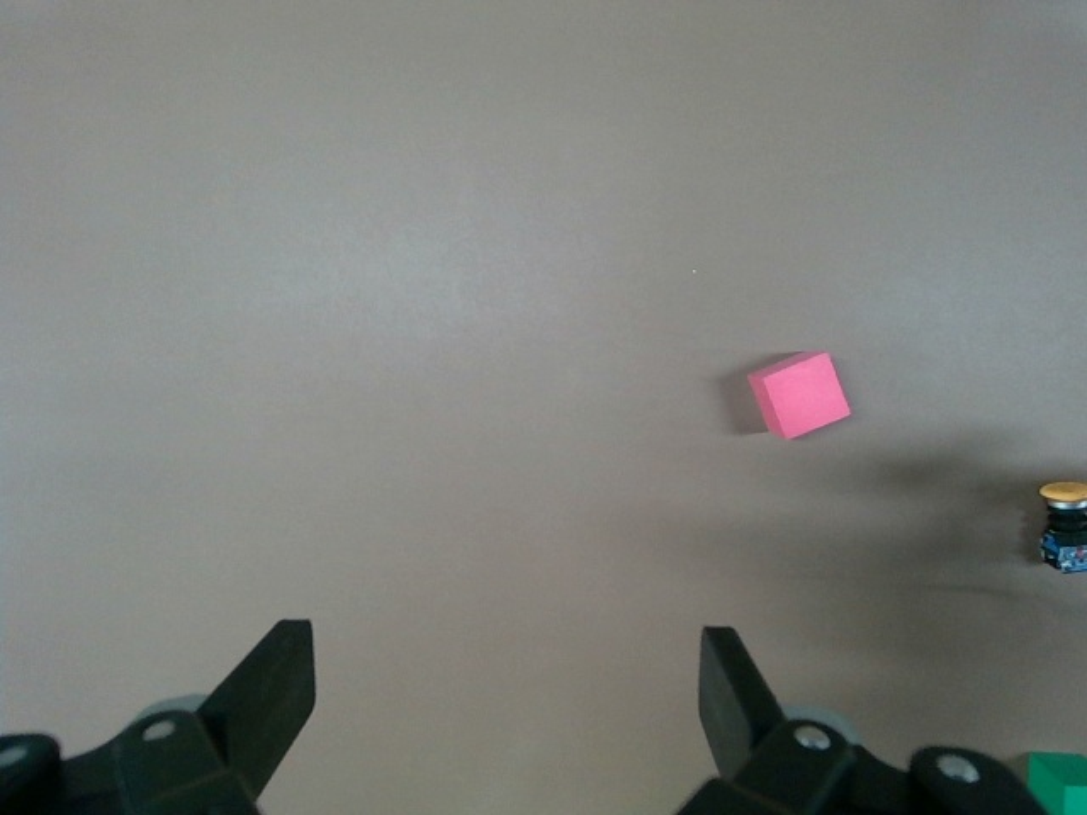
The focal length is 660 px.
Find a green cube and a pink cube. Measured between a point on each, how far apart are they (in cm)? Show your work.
Green cube: pixel (1055, 773), depth ≈ 61.9 cm
Pink cube: pixel (799, 391), depth ≈ 56.6 cm
Gap across the image ≈ 44.5 cm
Depth gap = 61.9 - 56.6 = 5.3 cm
Total distance = sqrt(gap across the image^2 + depth gap^2) = sqrt(44.5^2 + 5.3^2) = 44.8 cm
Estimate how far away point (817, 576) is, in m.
0.641
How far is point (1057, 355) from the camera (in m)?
0.600
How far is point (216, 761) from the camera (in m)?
0.095
